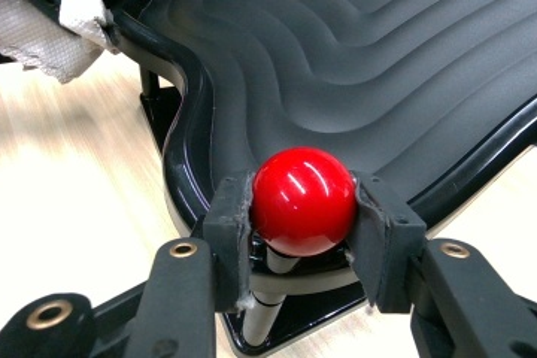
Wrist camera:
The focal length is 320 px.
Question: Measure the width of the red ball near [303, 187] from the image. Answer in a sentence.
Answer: Measured across, the red ball near [303, 187] comes to 0.029 m.

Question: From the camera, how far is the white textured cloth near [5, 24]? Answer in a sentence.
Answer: The white textured cloth near [5, 24] has a depth from the camera of 0.220 m.

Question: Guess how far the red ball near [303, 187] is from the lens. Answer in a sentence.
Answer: In this image, the depth of the red ball near [303, 187] is roughly 0.088 m.

